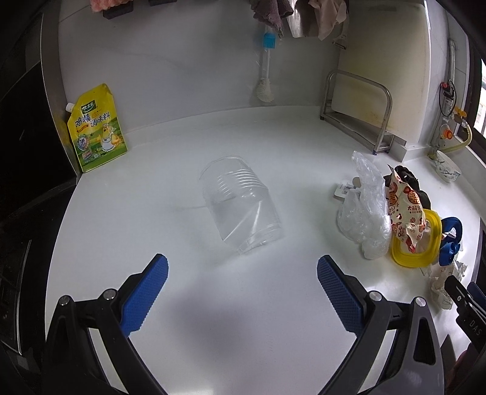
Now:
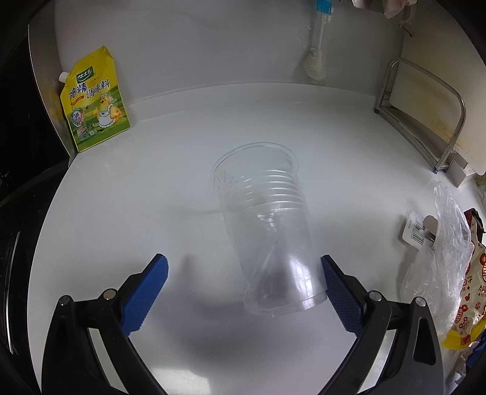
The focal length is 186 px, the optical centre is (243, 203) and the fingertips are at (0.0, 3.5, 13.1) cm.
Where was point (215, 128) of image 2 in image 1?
[195, 147]
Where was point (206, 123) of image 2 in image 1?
[188, 145]
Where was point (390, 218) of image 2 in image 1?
[326, 185]
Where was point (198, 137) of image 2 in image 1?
[184, 155]
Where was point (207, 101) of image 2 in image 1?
[186, 127]
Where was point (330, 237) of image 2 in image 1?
[285, 206]
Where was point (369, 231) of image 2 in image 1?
[309, 194]
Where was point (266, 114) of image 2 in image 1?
[231, 134]
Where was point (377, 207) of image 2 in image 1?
[315, 181]
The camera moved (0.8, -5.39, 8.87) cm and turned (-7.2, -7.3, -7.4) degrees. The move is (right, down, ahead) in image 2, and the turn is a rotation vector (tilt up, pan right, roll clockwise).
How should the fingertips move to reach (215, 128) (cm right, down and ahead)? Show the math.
Same point in image 1: (195, 147)
Lens distortion: too large to triangulate
Estimated depth ≈ 24.6 cm
Right of the camera ≈ -4.0 cm
Down from the camera ≈ -10.7 cm
Offset = (right, down, depth) - fingertips = (-4.0, -10.7, 24.6) - (0.0, 3.5, 13.1) = (-4.0, -14.2, 11.5) cm
Between the fingers? no
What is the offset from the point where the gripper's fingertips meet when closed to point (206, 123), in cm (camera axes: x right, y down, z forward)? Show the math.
Same point in image 1: (188, 145)
Lens distortion: small
With the camera's turn undone = (188, 145) rotated by (7.2, 7.3, 7.4) degrees = (220, 115)
Shift in x = 220 - 206 = 14 px
Pixels from centre = 220 - 243 = -23 px
Depth = (focal length * move right - pixels from centre * move ahead) / shift = (186 * 0.8 - (-23) * 8.87) / 14 = (148.8 - (-204.01)) / 14 = 352.81 / 14 = 25.2 cm
Right of the camera ≈ -5.5 cm
Down from the camera ≈ -11.7 cm
Offset = (right, down, depth) - fingertips = (-5.5, -11.7, 25.2) - (0.0, 3.5, 13.1) = (-5.5, -15.2, 12.1) cm
Between the fingers? no
